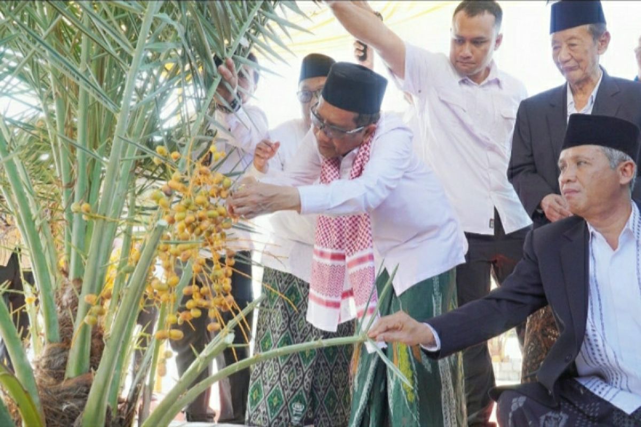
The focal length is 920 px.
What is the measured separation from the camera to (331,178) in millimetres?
2947

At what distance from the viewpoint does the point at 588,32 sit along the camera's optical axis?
9.89 ft

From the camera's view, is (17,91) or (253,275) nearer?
(17,91)

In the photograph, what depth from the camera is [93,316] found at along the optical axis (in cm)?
190

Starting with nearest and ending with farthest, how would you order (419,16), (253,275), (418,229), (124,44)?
1. (124,44)
2. (418,229)
3. (253,275)
4. (419,16)

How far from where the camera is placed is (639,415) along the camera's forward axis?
2494 millimetres

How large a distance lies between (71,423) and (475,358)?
84.7 inches

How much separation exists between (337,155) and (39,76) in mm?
1022

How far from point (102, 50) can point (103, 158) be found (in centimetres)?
32

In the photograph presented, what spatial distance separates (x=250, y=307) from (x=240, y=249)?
146 cm

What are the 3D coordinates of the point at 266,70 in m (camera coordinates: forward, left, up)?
(2.00, 0.12, 0.31)

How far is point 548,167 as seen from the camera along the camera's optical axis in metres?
3.22

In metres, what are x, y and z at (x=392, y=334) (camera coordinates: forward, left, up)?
(2.35, -0.18, -0.31)

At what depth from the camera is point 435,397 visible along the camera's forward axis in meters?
2.80

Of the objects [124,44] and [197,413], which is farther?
[197,413]

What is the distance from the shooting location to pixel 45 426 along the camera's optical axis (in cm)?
200

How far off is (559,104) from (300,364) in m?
1.31

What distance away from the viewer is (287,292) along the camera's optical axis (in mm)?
3496

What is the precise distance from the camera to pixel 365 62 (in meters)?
3.79

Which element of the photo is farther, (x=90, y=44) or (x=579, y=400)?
(x=579, y=400)

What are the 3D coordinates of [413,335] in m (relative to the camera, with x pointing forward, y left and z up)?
(2.44, -0.25, -0.32)

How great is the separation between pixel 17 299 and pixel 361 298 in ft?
8.93

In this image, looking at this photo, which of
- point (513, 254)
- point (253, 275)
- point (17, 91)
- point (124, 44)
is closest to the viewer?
point (124, 44)
